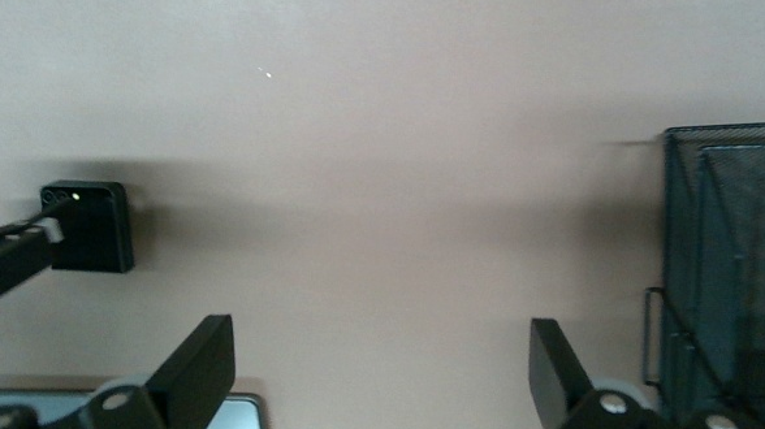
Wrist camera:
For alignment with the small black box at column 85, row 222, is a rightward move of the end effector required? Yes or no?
No.
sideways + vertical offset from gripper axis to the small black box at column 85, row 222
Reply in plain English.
It's 28.6 centimetres left and 4.0 centimetres down.
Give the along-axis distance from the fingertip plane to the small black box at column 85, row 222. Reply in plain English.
The small black box at column 85, row 222 is 28.3 centimetres ahead.
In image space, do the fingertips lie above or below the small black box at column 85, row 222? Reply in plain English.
The fingertips appear below the small black box at column 85, row 222 in the photo.
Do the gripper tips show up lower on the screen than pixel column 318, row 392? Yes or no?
No.
